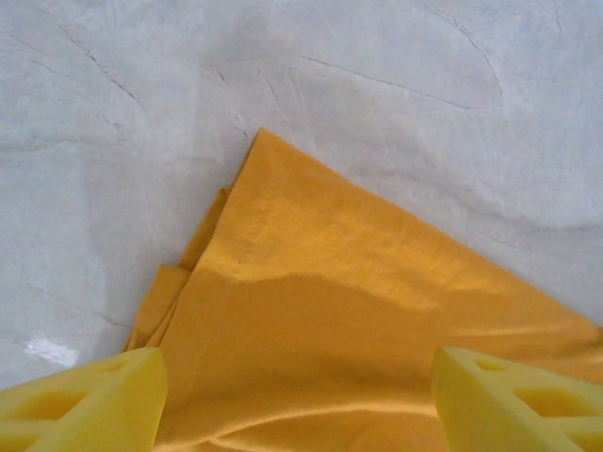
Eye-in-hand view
Operator: What's the depth to the cloth located at (358,330)? I need it in cm. Number only.
Robot: 19.5
Operator: Work out how far the surface at (318,74) is from the camera's viewpoint. I need it in cm. Number only.
Robot: 18.1
Operator: Does the gap between the lens and the surface at (39,279) exceed 30 centimeters?
Robot: No.
Operator: What's the z-distance of the surface at (385,326) from the camera? I need it in cm. Number only.
Robot: 20.0
